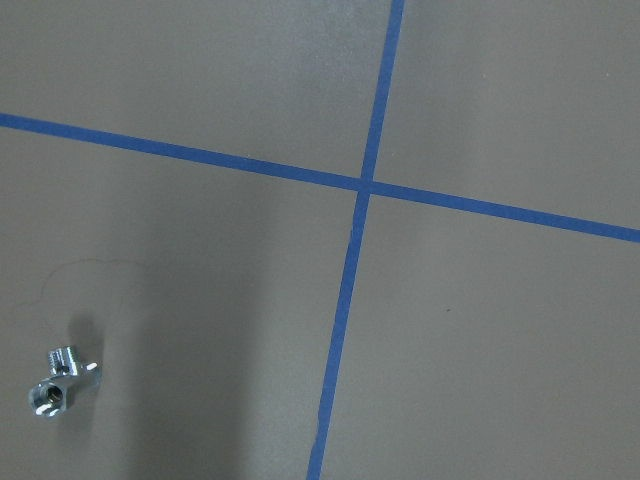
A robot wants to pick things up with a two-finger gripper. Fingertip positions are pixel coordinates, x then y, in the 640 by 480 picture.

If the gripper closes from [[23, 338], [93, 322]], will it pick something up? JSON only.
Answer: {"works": false, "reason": "misses"}

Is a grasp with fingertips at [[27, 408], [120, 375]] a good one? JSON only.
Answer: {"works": true}

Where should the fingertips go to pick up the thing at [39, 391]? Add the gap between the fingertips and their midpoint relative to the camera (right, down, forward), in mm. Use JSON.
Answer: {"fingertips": [[54, 323], [88, 423]], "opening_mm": 76, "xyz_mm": [-178, 97, 329]}

